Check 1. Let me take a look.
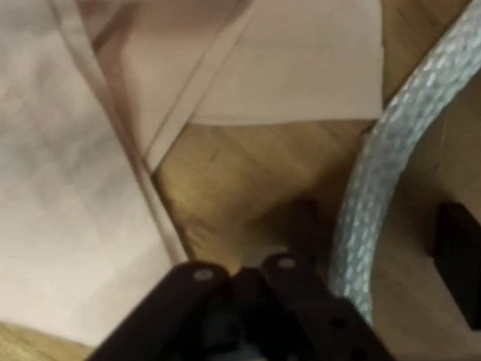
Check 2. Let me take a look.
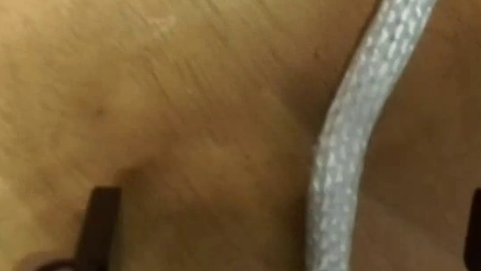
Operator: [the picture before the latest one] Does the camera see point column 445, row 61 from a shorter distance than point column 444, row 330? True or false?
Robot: true
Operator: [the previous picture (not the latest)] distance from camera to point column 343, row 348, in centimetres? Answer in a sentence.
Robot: It's 9.0 centimetres away.
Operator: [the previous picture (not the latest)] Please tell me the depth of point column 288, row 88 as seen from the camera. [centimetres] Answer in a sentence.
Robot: It's roughly 15.1 centimetres from the lens.
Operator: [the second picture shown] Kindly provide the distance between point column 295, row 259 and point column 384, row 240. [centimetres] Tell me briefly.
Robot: About 2.7 centimetres.
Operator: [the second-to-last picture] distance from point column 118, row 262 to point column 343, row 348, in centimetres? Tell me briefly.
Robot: approx 8.6 centimetres
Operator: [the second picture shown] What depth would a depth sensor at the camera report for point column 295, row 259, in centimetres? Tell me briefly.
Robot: 19.3 centimetres.
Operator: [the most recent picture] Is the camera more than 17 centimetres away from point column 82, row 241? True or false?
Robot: false
